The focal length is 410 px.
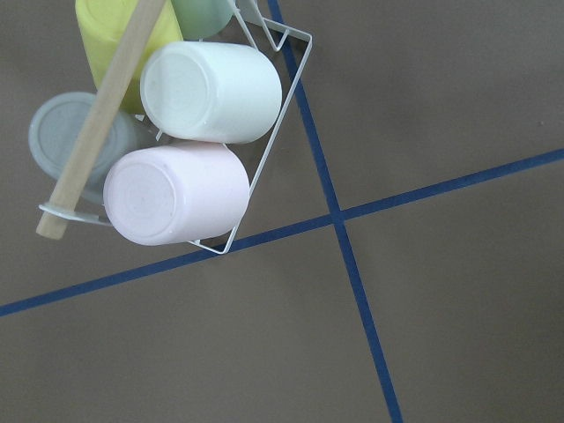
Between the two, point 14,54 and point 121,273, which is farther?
point 14,54

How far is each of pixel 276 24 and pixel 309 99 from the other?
0.081 m

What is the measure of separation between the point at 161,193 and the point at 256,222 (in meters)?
0.164

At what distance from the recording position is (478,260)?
0.374 metres

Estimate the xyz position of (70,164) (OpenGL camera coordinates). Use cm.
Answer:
(-11.8, 2.7, -22.7)

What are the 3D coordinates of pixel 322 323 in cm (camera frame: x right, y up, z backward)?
(3.7, -10.2, -38.0)

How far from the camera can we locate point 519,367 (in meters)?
0.364

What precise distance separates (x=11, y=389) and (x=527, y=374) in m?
0.483

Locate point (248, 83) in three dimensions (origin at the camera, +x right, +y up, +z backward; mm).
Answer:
(-22, 85, -268)

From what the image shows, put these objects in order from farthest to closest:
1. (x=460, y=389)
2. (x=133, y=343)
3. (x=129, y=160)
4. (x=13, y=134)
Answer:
(x=13, y=134)
(x=133, y=343)
(x=460, y=389)
(x=129, y=160)

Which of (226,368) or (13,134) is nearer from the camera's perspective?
(226,368)

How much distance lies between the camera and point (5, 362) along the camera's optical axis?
398 millimetres

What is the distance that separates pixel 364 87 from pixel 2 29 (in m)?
0.381

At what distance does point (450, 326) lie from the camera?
1.218 feet

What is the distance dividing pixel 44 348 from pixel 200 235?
250mm

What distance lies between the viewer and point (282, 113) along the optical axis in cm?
39.0

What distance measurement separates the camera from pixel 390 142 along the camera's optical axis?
38.9 cm

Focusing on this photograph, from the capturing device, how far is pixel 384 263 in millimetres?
380

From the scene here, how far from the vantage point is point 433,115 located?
38.8 cm

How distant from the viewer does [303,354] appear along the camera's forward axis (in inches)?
14.91

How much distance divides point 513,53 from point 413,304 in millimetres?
255

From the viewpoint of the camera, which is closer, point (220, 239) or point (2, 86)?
point (220, 239)

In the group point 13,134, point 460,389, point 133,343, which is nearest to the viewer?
point 460,389
